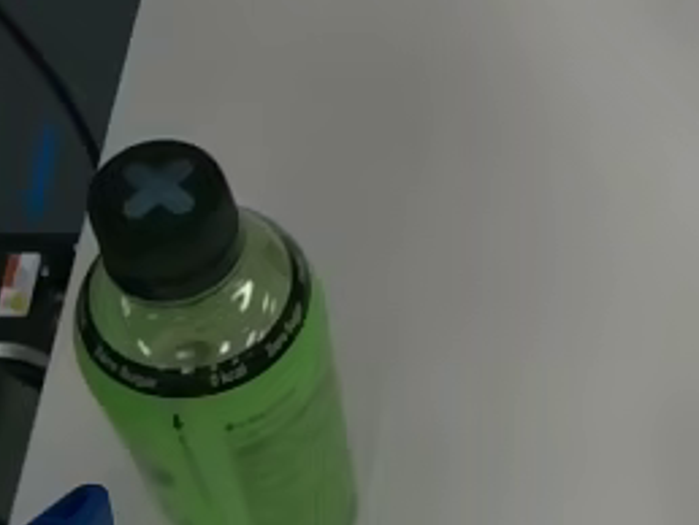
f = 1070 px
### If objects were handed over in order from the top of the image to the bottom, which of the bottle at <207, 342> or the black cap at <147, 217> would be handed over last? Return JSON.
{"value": "the bottle"}

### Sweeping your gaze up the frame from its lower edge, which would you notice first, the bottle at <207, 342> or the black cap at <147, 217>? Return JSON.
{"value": "the bottle"}

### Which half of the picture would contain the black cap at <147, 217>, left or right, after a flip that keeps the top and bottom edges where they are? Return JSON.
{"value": "right"}

